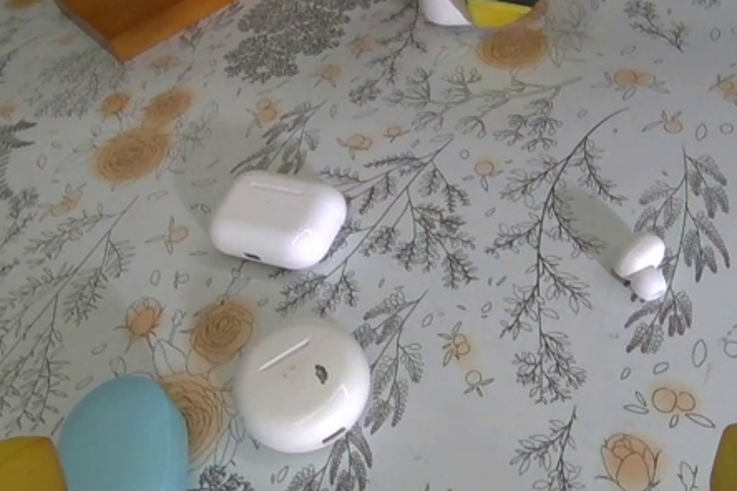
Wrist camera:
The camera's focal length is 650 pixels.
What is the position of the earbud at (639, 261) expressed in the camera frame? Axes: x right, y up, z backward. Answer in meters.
(0.099, -0.012, -0.240)
